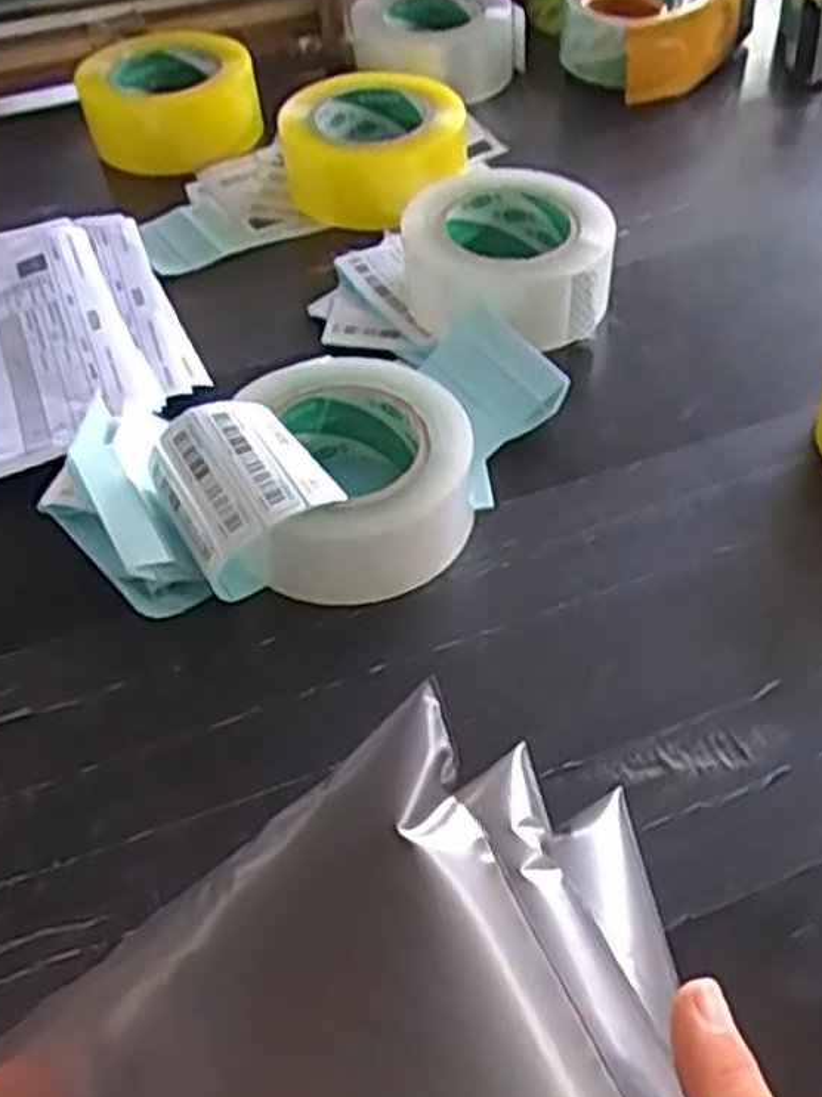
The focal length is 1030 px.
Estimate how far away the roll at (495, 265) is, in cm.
58.2
